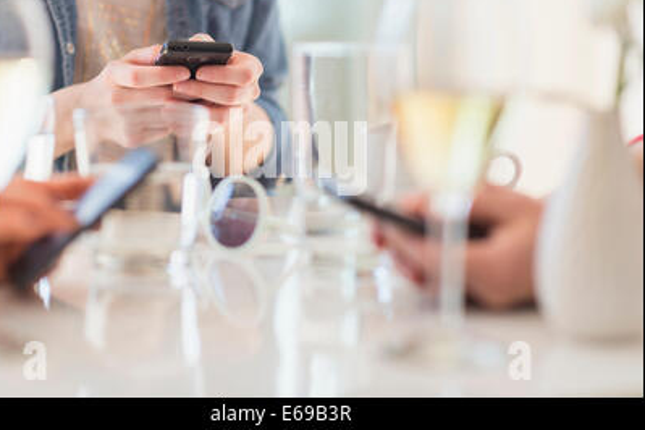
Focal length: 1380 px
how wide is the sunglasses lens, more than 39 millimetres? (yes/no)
Yes.

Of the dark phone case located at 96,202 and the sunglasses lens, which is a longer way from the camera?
The sunglasses lens.

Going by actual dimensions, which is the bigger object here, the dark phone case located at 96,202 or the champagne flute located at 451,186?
The champagne flute.

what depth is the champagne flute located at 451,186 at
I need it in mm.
Approximately 821 millimetres.

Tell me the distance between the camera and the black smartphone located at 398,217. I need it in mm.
Approximately 872 millimetres.

